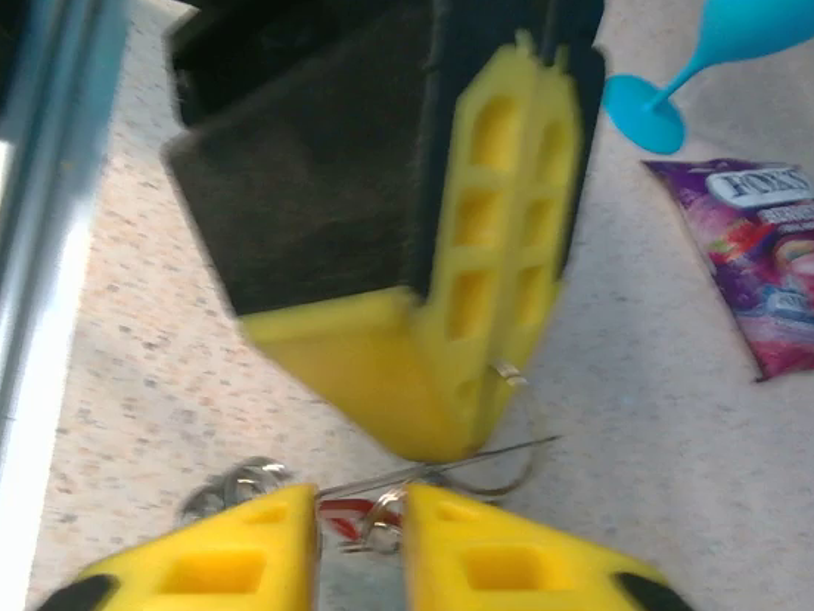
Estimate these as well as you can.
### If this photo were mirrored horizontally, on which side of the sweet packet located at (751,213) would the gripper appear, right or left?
Right

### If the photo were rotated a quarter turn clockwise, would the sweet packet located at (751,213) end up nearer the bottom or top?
Bottom

